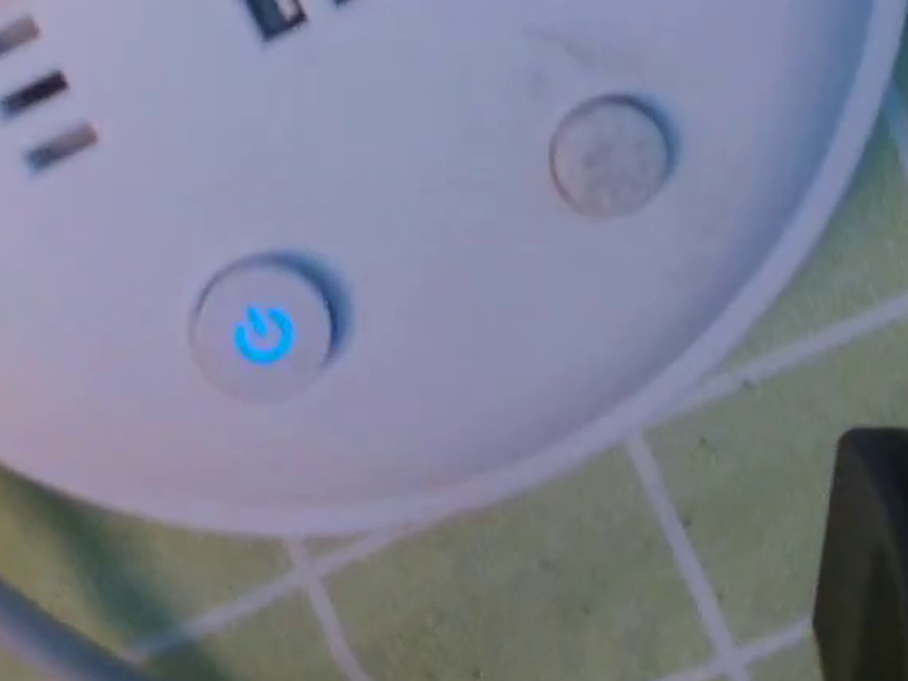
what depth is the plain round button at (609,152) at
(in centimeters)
It's about 15.4 centimeters away.
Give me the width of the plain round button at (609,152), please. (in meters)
Just about 0.013 meters.
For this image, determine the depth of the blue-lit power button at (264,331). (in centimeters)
The blue-lit power button at (264,331) sits about 15.8 centimeters away.
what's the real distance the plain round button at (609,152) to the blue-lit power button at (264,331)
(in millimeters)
42 millimeters or so.
